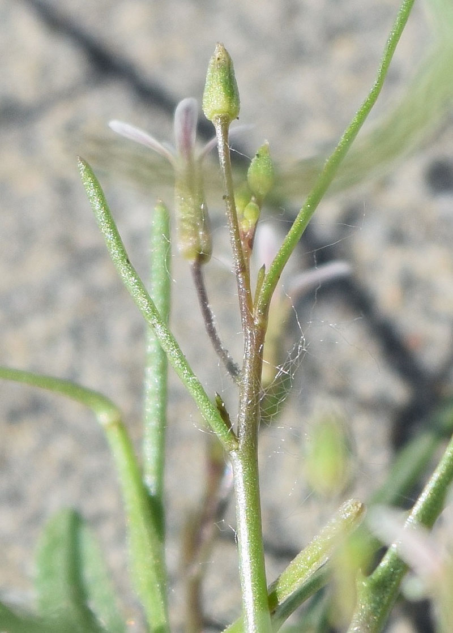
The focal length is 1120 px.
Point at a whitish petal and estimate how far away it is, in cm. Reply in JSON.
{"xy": [141, 138], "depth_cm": 7.5}
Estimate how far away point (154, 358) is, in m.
0.081
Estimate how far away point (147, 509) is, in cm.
8.0
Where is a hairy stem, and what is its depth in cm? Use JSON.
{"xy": [247, 420], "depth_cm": 6.6}
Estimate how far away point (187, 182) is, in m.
0.075
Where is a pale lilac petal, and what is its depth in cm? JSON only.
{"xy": [408, 541], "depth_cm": 6.6}
